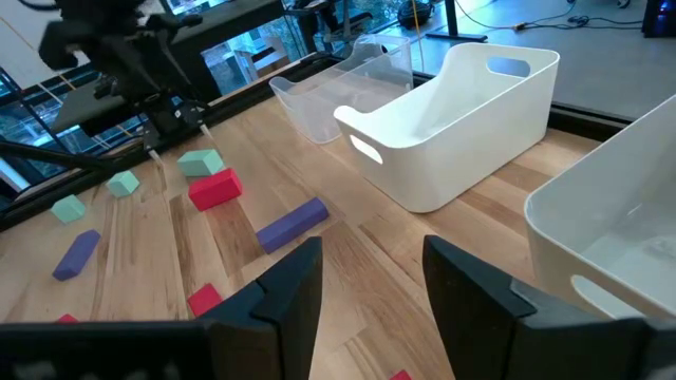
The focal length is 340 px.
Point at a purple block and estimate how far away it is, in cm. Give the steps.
Location: (301, 220)
Opposite edges: (261, 244), (325, 205)
Size in the image = √((325 − 261)² + (244 − 205)²) = 75 px
True size ≈ 7.6 cm
Distance from the camera = focal length × true size ÷ size in the image = 340 × 7.6 ÷ 75 = 34.5 cm
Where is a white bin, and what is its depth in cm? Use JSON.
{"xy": [435, 140], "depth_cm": 27.2}
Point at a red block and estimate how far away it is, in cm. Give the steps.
Location: (217, 188)
Opposite edges: (191, 199), (237, 180)
Size in the image = √((237 − 191)² + (199 − 180)²) = 50 px
True size ≈ 6.3 cm
Distance from the camera = focal length × true size ÷ size in the image = 340 × 6.3 ÷ 50 = 42.8 cm
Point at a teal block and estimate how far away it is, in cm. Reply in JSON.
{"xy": [69, 209], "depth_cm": 54.3}
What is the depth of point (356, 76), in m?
0.468
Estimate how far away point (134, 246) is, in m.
0.431
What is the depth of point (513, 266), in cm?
25.3
